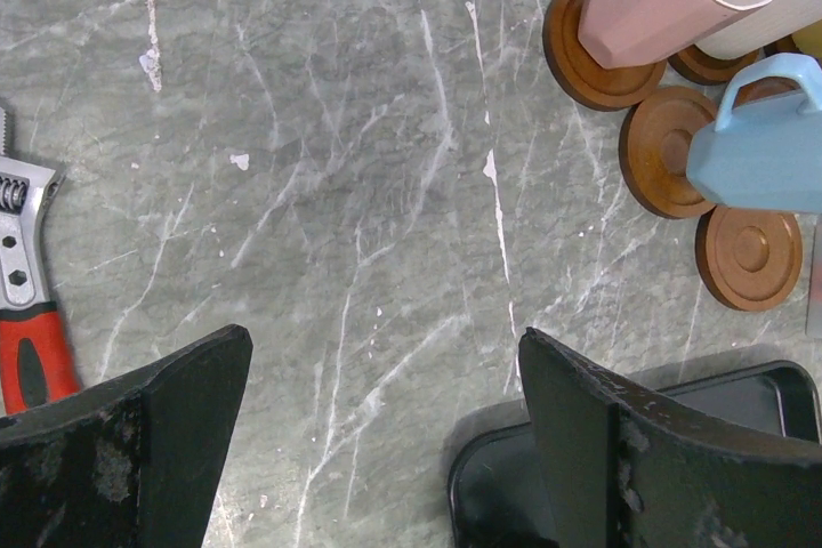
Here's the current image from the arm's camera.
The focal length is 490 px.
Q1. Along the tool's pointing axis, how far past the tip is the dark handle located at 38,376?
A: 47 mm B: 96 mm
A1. A

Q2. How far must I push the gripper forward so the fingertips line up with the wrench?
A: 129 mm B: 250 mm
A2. A

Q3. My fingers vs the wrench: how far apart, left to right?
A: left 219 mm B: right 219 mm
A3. A

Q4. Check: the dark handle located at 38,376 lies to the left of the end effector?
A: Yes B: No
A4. A

